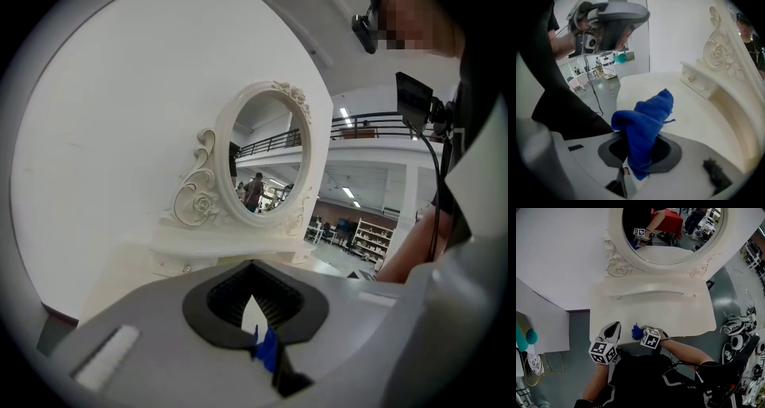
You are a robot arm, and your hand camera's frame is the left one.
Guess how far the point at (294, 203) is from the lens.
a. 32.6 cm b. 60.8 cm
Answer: b. 60.8 cm
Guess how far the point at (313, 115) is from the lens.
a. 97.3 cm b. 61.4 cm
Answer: b. 61.4 cm
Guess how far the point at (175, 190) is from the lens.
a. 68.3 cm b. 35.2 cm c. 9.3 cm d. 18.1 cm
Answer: b. 35.2 cm
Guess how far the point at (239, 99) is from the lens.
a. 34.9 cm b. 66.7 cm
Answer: a. 34.9 cm
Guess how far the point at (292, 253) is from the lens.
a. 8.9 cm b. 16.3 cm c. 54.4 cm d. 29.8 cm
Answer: c. 54.4 cm
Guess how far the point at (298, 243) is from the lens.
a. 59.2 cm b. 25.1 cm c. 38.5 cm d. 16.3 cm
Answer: a. 59.2 cm
